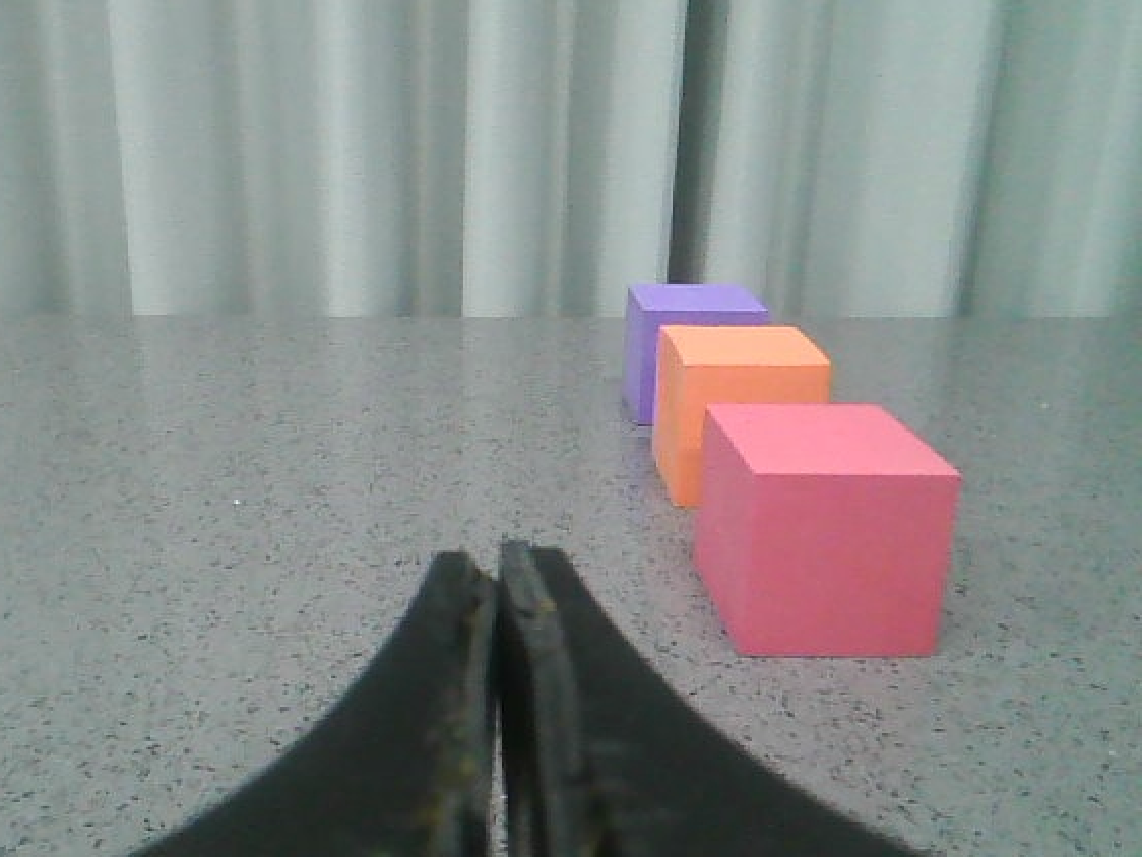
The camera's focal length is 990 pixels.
Which is further off, the pinkish-red cube at (x=828, y=506) or the orange cube at (x=710, y=364)? -> The orange cube
Jaw opening for the pinkish-red cube at (x=828, y=506)? Report lengths in millimetres. -> 83 millimetres
Any idea how far the orange cube at (x=710, y=364) is from the purple cube at (x=657, y=303)? Report lengths in millimetres. -> 111 millimetres
If I'm looking through this camera, how far away is the purple cube at (x=657, y=303)? Report lengths in millimetres. -> 496 millimetres
